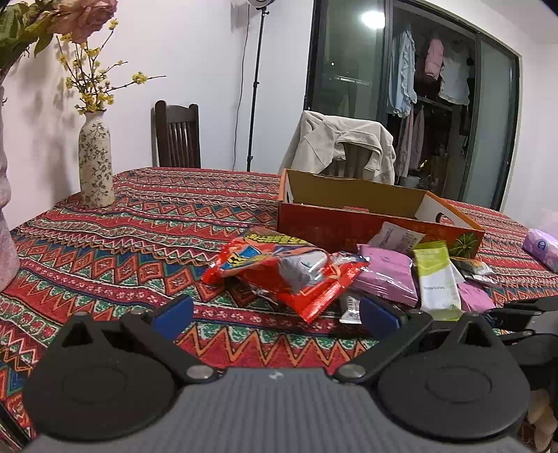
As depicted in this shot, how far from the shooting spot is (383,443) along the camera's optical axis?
0.112ft

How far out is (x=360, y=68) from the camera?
5.947 ft

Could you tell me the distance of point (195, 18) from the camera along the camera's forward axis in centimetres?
88.0

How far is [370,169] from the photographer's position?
1.241m

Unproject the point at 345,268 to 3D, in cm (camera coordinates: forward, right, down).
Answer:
(23.6, 6.4, 3.4)

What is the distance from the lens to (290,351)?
7.64 inches

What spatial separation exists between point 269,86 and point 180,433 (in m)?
2.014

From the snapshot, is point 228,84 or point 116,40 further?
point 228,84

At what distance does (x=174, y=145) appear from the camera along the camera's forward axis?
970 millimetres

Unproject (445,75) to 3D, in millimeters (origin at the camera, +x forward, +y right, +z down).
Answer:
(2166, 1975, -1844)

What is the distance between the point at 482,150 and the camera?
192.0 centimetres

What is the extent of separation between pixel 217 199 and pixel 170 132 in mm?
596

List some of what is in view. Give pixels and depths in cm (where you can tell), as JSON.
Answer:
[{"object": "purple tissue pack", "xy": [544, 247]}, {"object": "box", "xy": [349, 227], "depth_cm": 32.0}, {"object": "lamp stand", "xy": [254, 99], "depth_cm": 171.4}, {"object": "larger pink vase", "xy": [6, 259]}, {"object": "flowered vase", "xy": [96, 164], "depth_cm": 39.3}, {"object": "red packet", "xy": [289, 272], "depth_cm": 22.9}]

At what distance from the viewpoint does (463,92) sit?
2237 mm

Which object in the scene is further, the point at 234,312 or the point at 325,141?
the point at 325,141

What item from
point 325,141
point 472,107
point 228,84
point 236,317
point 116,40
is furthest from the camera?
point 472,107

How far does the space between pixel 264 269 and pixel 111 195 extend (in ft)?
1.302

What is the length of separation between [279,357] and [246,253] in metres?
0.123
